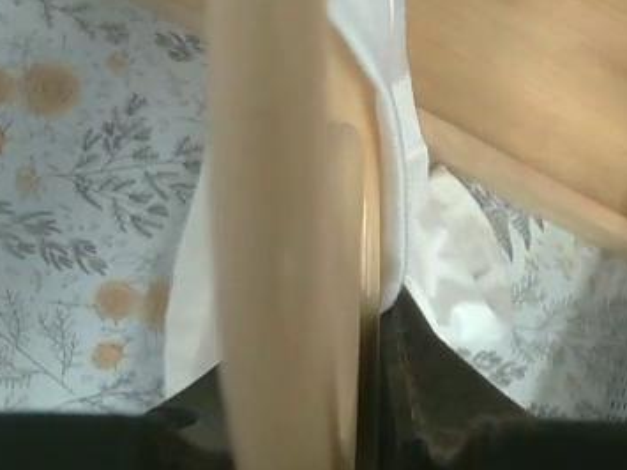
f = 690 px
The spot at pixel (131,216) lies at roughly 50.6 cm from the camera.
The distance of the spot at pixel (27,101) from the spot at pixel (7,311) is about 14.9 cm.
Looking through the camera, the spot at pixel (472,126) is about 54.6 cm away.
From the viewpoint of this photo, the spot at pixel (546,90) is 55.8 cm away.
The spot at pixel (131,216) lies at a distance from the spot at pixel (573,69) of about 37.8 cm.
